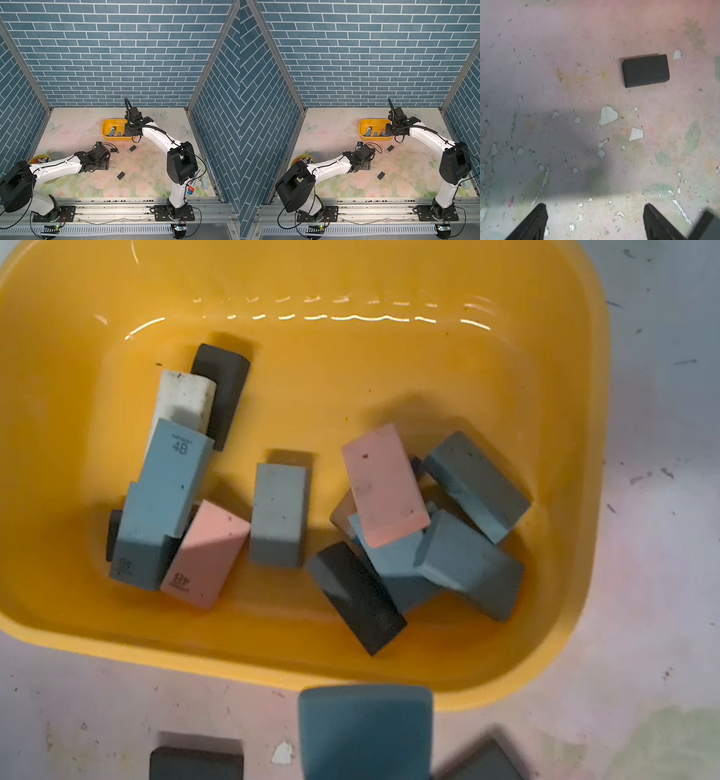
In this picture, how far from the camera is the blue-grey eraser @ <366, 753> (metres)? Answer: Somewhere near 0.084 metres.
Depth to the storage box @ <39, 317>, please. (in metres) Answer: Estimated at 0.223 metres.
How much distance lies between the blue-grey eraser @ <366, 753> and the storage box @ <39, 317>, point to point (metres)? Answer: The distance is about 0.233 metres.
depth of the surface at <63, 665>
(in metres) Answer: The camera is 0.261 metres from the surface at <63, 665>.
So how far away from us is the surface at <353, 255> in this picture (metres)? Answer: About 0.205 metres from the camera.
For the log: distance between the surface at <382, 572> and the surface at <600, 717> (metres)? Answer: Roughly 0.109 metres in a straight line.
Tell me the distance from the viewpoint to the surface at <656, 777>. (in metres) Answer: 0.205 metres, roughly.
